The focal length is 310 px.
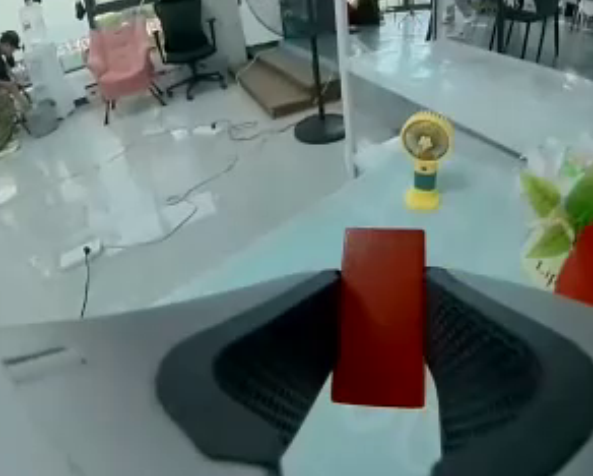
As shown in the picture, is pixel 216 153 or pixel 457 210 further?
pixel 216 153

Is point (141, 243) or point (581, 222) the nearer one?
point (581, 222)

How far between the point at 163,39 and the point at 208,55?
0.687m

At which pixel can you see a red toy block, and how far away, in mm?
[380,318], 116 mm

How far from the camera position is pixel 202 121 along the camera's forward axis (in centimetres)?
248.9

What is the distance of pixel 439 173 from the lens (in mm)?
504

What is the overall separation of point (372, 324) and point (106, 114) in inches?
138.93

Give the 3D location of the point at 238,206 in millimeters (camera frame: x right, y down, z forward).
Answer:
(-305, -156, 1675)

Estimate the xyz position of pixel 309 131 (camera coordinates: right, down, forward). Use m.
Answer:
(0.069, -0.709, 2.012)

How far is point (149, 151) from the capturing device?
7.418 feet

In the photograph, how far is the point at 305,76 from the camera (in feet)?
8.024

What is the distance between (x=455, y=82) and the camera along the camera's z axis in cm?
80.7

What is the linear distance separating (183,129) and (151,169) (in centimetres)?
55.5

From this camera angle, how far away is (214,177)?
188.6 centimetres

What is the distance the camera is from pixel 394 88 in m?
0.899

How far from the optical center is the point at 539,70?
77.4 centimetres

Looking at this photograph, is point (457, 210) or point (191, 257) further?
point (191, 257)

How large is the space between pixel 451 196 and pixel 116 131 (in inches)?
118.47
